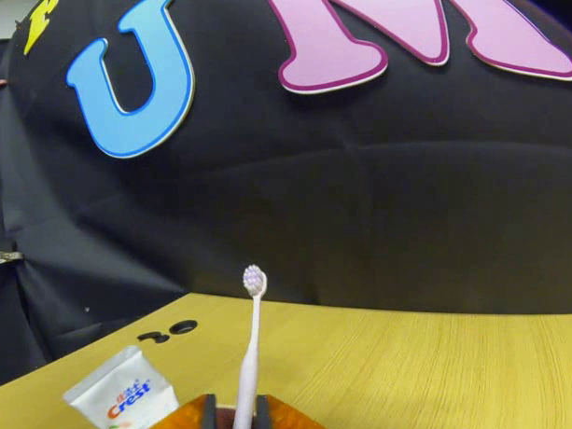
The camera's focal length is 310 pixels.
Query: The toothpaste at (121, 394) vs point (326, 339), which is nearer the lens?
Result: toothpaste at (121, 394)
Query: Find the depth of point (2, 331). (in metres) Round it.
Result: 0.53
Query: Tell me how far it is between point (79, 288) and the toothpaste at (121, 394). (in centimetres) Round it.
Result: 71
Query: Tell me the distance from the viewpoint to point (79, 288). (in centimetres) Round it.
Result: 64
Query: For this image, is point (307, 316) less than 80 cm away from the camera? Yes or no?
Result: Yes
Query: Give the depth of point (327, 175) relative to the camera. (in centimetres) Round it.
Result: 36
